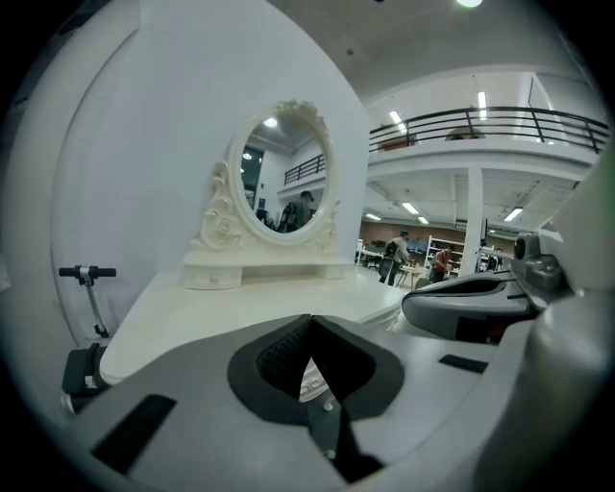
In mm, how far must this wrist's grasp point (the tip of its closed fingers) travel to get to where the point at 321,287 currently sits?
475

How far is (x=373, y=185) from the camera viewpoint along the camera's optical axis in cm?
335.2

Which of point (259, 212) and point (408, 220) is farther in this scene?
point (408, 220)

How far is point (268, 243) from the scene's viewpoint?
58.9 cm

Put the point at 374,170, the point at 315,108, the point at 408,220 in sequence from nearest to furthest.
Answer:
the point at 315,108, the point at 374,170, the point at 408,220

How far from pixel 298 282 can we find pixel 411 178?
131.95 inches

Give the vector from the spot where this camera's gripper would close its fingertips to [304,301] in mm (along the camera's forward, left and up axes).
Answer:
(328, 25, -129)

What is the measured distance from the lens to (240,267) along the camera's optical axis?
1.433ft

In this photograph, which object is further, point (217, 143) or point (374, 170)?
point (374, 170)

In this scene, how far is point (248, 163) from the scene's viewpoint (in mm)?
505

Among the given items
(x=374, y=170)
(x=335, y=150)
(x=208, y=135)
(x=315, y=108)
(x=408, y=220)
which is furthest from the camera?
(x=408, y=220)

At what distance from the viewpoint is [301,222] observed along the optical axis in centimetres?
69.6

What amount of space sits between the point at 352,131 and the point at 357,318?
107.7 centimetres

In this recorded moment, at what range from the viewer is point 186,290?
1.105 feet

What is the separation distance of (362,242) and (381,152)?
3.223 metres

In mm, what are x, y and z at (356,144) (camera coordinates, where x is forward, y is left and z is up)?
(864, -321, 683)

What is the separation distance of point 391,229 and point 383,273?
8.257 ft

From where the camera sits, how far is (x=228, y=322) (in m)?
0.270

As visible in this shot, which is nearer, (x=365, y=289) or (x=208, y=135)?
(x=208, y=135)

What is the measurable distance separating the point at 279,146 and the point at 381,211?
496.6cm

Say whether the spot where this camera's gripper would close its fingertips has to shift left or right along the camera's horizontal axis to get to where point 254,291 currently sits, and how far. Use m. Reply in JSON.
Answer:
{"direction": "left", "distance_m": 0.187}

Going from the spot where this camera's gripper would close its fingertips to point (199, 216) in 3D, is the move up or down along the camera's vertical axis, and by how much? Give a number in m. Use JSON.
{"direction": "up", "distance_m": 0.148}

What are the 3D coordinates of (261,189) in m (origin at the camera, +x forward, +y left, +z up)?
(0.560, 0.196, 0.221)

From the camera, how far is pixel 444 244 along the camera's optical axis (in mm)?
4371

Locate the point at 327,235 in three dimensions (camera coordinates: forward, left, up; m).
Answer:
(0.776, -0.095, 0.041)

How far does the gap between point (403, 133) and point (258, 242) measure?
3912 millimetres

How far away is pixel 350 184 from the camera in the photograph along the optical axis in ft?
2.858
